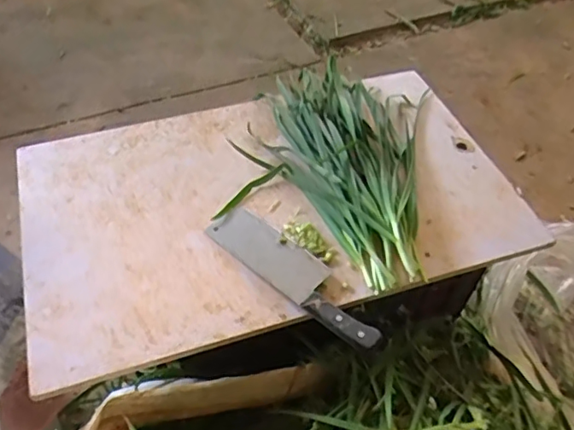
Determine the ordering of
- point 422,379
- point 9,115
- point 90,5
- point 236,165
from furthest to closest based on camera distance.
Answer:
point 90,5 > point 9,115 > point 236,165 > point 422,379

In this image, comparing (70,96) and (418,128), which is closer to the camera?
(418,128)

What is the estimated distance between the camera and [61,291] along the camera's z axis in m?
0.676

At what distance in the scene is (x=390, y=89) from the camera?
1.019m

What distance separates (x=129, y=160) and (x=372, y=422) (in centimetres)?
50.8

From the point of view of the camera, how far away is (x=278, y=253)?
713mm

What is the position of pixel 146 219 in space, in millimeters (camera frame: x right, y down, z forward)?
(-192, 6, 756)

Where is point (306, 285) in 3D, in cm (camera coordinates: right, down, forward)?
(2.3, 8.5, 67.0)

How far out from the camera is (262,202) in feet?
2.578

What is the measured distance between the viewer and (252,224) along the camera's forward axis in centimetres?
74.9

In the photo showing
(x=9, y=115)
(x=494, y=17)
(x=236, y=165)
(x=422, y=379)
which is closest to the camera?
(x=422, y=379)

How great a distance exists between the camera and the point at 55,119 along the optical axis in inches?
55.17

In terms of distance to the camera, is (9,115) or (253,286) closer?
(253,286)

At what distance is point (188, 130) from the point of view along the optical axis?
0.888 metres

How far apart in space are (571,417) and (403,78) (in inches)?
24.96

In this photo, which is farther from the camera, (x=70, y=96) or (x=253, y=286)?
(x=70, y=96)

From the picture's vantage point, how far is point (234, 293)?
2.218 feet

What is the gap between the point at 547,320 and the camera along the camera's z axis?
3.492 feet

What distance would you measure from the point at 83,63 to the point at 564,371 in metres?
1.405

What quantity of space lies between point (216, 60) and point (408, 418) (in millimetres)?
1242

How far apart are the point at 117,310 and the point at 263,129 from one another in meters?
0.376

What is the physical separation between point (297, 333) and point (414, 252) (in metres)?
0.186

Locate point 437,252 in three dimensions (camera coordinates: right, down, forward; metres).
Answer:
(0.201, 0.051, 0.737)
